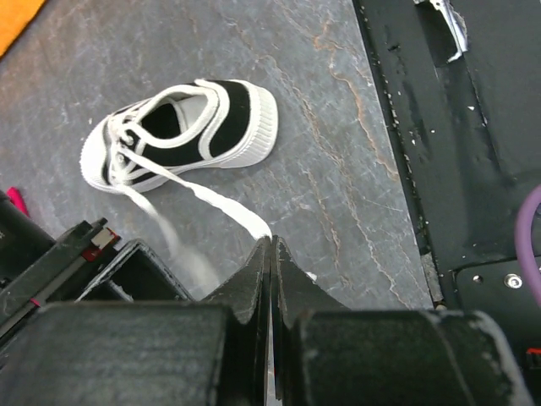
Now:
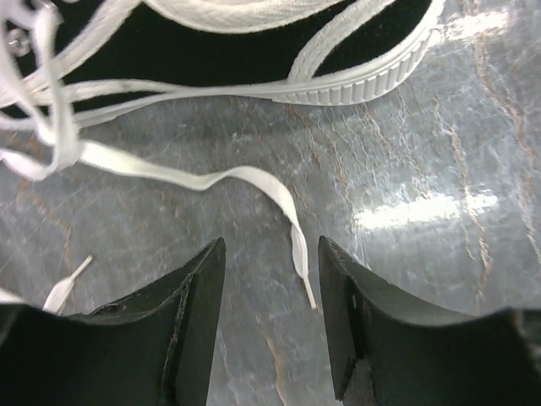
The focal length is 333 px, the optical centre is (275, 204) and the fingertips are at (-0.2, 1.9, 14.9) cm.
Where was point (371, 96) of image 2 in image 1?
[256, 159]
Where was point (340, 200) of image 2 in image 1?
[259, 213]
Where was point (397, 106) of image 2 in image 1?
[280, 162]
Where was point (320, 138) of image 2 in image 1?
[247, 183]
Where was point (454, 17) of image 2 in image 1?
[301, 116]
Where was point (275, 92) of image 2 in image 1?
[209, 164]
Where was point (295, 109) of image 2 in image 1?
[235, 170]
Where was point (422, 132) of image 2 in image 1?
[293, 173]
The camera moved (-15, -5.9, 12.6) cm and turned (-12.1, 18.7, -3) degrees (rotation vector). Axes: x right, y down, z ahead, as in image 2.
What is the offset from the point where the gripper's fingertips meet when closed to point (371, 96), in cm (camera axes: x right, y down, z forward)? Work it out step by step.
In image 1: (256, 159)
Lens distortion: small
Corrected for the turn = (256, 159) rotated by (12.1, -18.7, 3) degrees = (141, 73)
Parallax in x = 141 - 371 = -230 px
Pixels from centre = 141 - 275 = -134 px
Depth = (focal length · move right - pixels from centre · move ahead) / parallax = (333 · (-15) - (-134) · 12.6) / (-230) = (-4995 - (-1688.4)) / (-230) = -3306.6 / (-230) = 14.4 cm
Right of the camera = (x - centre x) · depth / focal length = (371 - 275) · 14.4 / 333 = 4.2 cm
Down from the camera = (y - centre y) · depth / focal length = (96 - 204) · 14.4 / 333 = -4.7 cm
From the fingertips = (right, down, depth) - fingertips = (4.2, -4.7, 14.4) - (-0.2, 1.9, 14.9) = (4.4, -6.6, -0.5) cm
Between the fingers? no
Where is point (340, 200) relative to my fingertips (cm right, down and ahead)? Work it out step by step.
In image 1: (259, 213)
Lens distortion: small
Corrected for the turn = (259, 213) rotated by (12.1, -18.7, 3) degrees = (144, 135)
Parallax in x = 144 - 340 = -196 px
Pixels from centre = 144 - 275 = -131 px
Depth = (focal length · move right - pixels from centre · move ahead) / parallax = (333 · (-15) - (-131) · 12.6) / (-196) = (-4995 - (-1650.6)) / (-196) = -3344.4 / (-196) = 17.1 cm
Right of the camera = (x - centre x) · depth / focal length = (340 - 275) · 17.1 / 333 = 3.3 cm
Down from the camera = (y - centre y) · depth / focal length = (200 - 204) · 17.1 / 333 = -0.2 cm
From the fingertips = (right, down, depth) - fingertips = (3.3, -0.2, 17.1) - (-0.2, 1.9, 14.9) = (3.5, -2.1, 2.2) cm
Between the fingers? no
